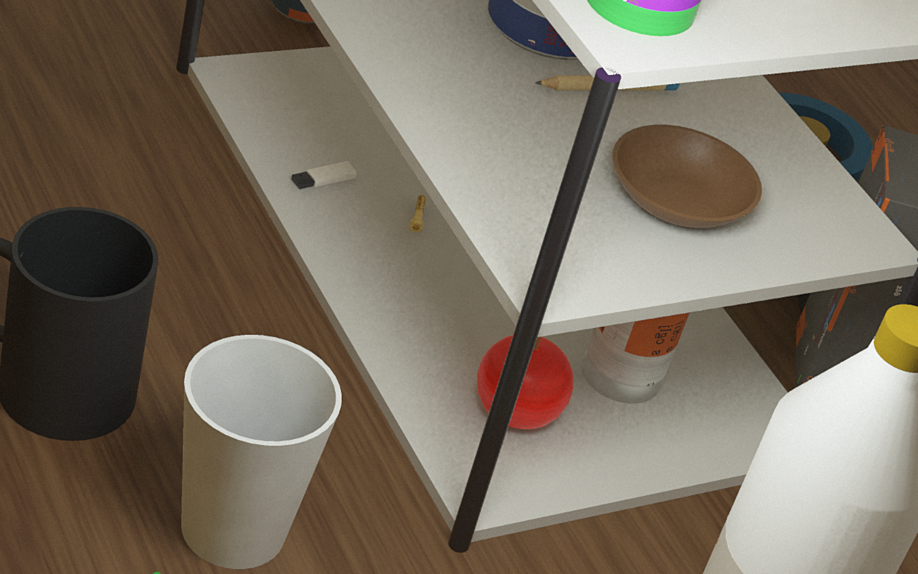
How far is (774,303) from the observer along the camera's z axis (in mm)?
1455

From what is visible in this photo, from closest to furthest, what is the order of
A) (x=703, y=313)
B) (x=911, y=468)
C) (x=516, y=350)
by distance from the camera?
(x=911, y=468) → (x=516, y=350) → (x=703, y=313)

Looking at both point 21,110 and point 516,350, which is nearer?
point 516,350

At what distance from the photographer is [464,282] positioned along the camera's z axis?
54.40 inches

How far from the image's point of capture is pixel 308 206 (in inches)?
55.40

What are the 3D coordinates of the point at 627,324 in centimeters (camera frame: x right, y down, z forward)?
(10.7, 2.4, 128.5)

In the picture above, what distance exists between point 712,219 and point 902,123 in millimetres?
558

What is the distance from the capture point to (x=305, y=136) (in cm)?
146.8

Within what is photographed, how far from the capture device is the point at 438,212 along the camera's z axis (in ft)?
4.707

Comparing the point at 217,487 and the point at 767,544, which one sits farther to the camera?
the point at 217,487

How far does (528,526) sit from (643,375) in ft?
0.462

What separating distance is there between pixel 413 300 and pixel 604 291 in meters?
0.246

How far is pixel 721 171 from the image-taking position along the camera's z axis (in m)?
1.231

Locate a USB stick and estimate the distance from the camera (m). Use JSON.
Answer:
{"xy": [324, 175], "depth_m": 1.426}

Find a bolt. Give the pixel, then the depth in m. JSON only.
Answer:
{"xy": [418, 215], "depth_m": 1.414}

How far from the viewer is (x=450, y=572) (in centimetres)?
119.1

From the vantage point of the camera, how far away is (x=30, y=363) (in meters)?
1.172

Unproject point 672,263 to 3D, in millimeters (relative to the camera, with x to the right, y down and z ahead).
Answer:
(122, -13, 1169)

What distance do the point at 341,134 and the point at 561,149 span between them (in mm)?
290
